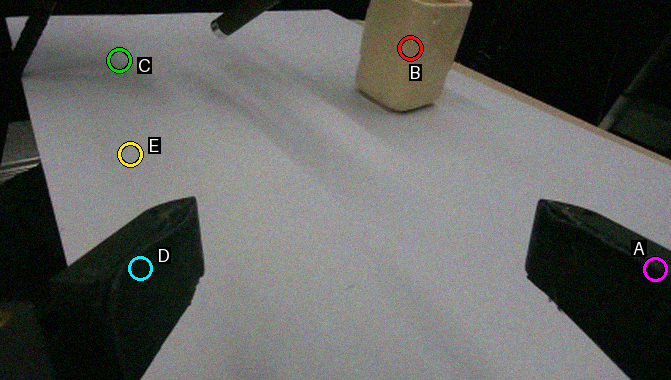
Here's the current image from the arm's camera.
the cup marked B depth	12.7in
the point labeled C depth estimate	15.1in
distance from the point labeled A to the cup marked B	11.9in
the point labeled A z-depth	2.4in
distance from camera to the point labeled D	2.5in
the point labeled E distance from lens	10.2in
